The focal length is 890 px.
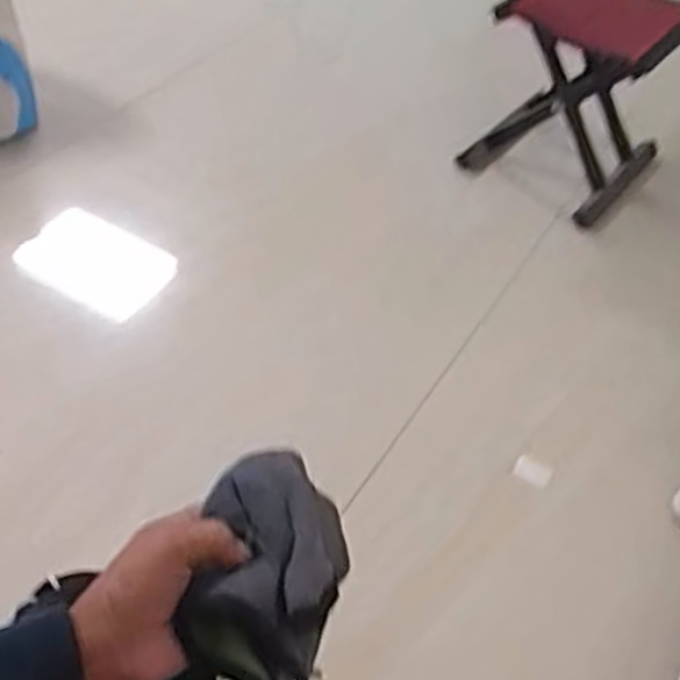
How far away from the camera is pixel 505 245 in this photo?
4.959ft

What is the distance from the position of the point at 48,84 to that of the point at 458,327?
945 mm

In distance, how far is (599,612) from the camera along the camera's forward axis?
1080 mm

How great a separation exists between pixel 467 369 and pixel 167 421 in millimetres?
436

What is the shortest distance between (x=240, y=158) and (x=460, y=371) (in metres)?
0.617

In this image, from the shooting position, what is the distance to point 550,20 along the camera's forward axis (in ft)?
4.745

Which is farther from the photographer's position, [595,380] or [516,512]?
[595,380]

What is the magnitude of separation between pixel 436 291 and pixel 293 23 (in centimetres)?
82.3

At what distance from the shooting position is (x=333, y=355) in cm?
134.0

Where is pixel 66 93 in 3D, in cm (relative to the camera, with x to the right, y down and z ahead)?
(-53.2, -48.1, 171.6)

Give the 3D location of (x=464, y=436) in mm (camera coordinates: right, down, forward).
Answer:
(170, 131, 1214)

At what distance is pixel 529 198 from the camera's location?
160.7 cm

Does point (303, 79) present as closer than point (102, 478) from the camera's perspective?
No

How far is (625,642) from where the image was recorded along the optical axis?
41.50 inches

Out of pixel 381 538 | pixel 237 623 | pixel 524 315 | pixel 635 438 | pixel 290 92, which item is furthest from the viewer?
pixel 290 92

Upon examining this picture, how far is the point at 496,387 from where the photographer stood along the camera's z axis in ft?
4.203

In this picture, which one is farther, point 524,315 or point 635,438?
point 524,315

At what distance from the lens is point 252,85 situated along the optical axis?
5.767ft

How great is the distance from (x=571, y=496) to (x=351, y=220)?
0.633 metres

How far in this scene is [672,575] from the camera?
3.691ft

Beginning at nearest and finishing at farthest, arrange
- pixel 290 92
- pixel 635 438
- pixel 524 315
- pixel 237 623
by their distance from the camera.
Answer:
pixel 237 623
pixel 635 438
pixel 524 315
pixel 290 92

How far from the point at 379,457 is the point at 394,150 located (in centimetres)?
73.5

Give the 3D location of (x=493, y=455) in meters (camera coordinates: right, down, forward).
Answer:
(0.206, 0.154, 1.197)
